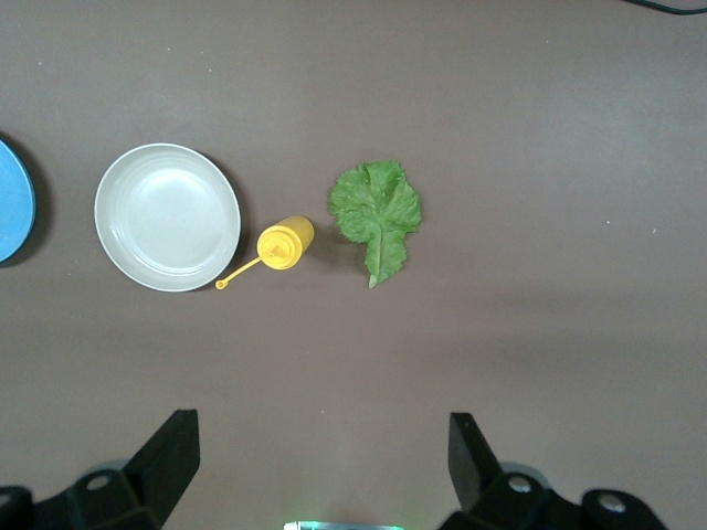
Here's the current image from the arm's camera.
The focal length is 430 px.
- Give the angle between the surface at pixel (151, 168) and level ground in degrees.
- about 18°
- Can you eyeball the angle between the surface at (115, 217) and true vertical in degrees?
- about 66°
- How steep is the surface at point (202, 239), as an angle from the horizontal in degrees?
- about 4°
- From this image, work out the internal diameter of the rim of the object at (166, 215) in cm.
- about 18.4 cm
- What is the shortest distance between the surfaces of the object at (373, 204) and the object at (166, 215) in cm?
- about 12.0 cm
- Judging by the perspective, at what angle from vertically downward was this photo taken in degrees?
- about 12°
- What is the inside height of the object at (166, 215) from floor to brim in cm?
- about 1.8 cm
